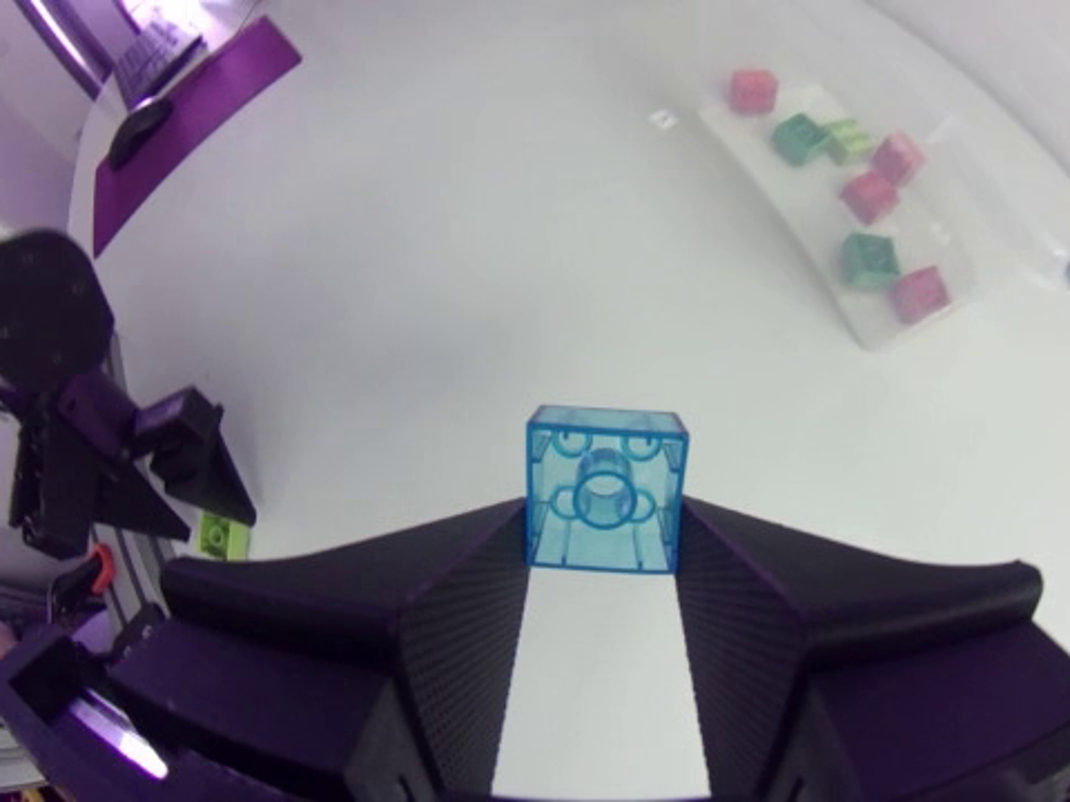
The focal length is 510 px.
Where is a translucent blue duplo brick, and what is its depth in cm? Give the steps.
Location: (609, 491)
Edges: (528, 485), (683, 495)
Span in pixels = sqrt((683 - 528)^2 + (495 - 485)^2) = 155 px
True span ≈ 3.1 cm
Depth = focal length * true span / span in pixels = 510 * 3.1 / 155 = 10.2 cm
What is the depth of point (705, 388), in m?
0.287
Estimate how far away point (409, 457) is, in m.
0.278
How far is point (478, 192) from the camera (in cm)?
33.4
